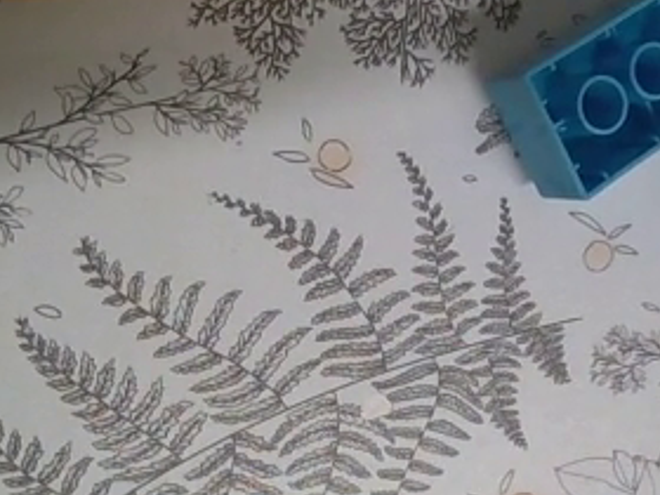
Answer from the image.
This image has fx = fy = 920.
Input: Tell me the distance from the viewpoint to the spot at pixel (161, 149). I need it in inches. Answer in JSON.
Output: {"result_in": 7.6}
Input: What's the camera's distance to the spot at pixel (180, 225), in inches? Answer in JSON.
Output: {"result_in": 7.7}
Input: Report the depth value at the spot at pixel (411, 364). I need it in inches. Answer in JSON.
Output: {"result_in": 8.4}
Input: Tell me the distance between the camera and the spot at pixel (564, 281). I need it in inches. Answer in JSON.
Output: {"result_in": 8.9}
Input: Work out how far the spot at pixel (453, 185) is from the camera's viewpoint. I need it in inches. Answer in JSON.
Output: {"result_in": 8.4}
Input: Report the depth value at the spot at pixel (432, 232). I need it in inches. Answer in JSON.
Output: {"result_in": 8.4}
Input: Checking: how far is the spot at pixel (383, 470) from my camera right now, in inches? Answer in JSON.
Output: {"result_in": 8.4}
